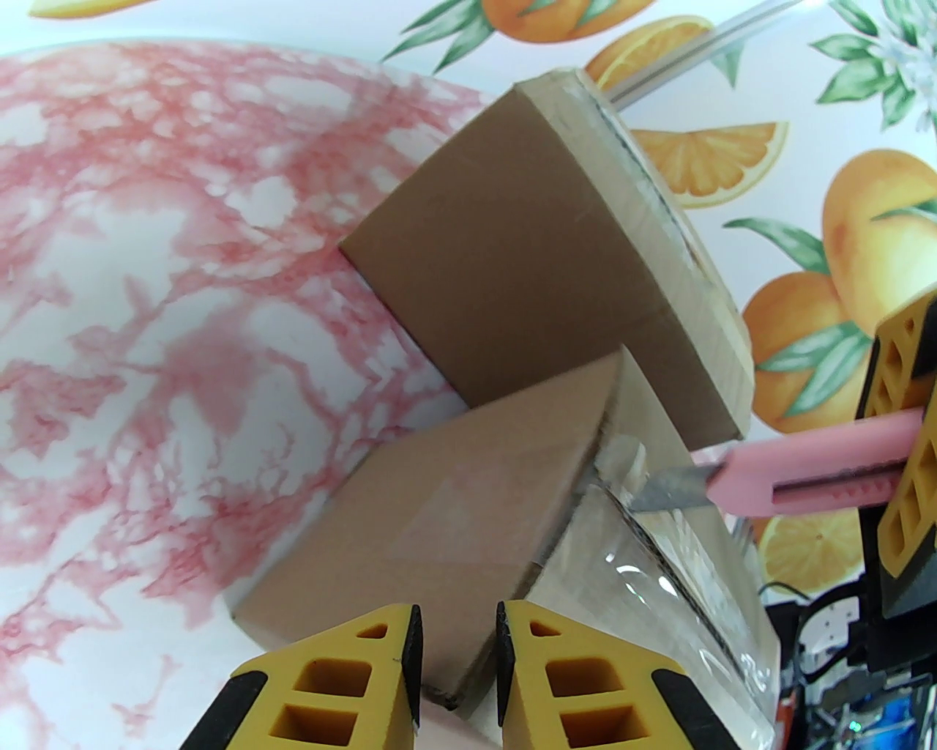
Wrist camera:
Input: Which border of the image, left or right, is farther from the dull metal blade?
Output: left
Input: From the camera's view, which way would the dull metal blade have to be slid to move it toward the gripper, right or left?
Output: left
